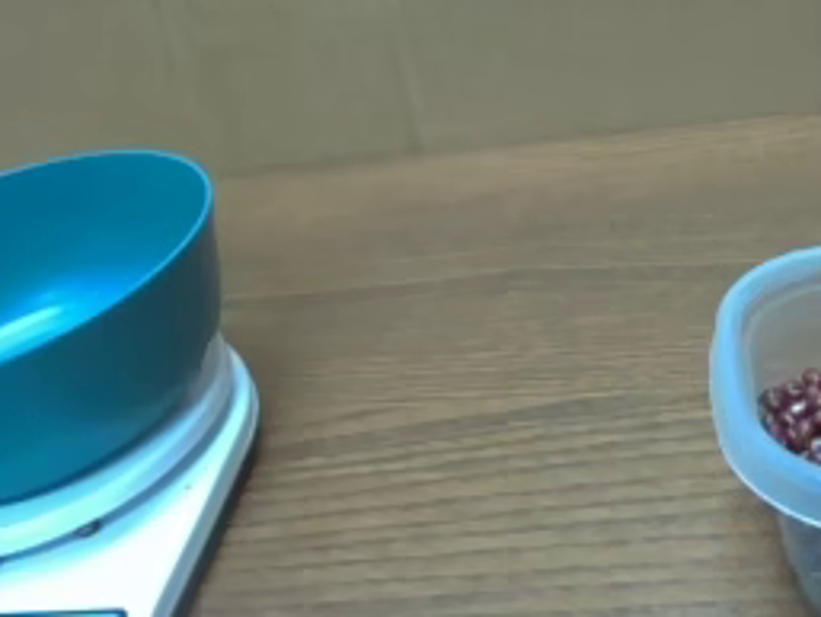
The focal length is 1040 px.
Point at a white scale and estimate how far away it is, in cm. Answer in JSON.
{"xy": [100, 541], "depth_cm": 34.6}
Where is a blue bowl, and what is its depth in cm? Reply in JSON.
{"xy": [36, 273], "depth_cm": 45.2}
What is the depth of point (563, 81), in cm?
62.3
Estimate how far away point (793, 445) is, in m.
0.30
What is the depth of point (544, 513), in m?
0.35
